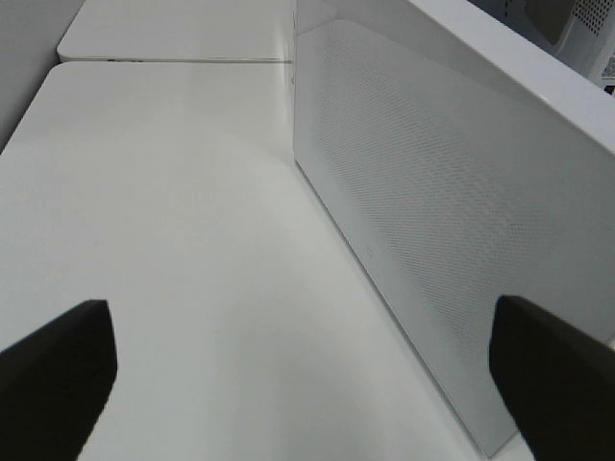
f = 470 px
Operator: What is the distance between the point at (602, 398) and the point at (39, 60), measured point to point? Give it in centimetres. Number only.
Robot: 75.5
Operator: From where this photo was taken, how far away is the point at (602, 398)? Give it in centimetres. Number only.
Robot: 8.1
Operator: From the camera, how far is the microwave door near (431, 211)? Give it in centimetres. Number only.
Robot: 30.5
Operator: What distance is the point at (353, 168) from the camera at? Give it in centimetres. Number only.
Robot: 39.7
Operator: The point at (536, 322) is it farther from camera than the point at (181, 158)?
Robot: No.
